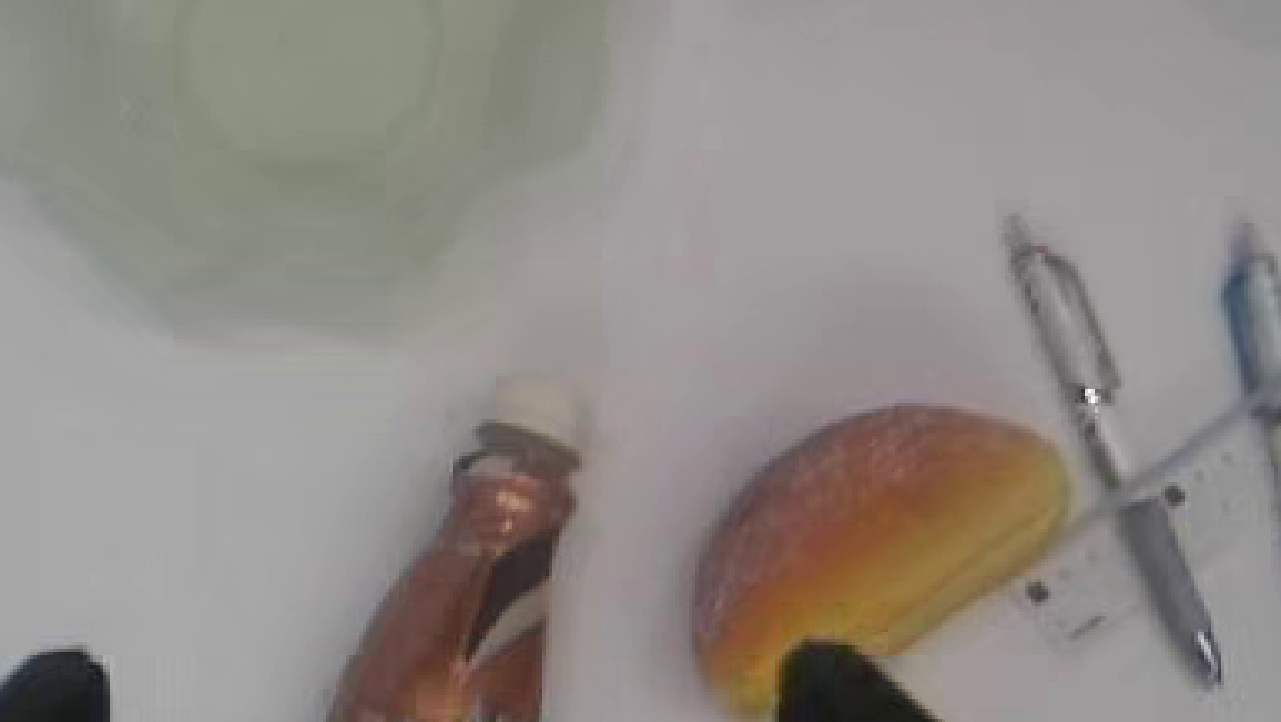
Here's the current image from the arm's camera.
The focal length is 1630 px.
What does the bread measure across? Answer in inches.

approximately 2.3 inches

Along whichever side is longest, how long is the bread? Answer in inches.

approximately 4.3 inches

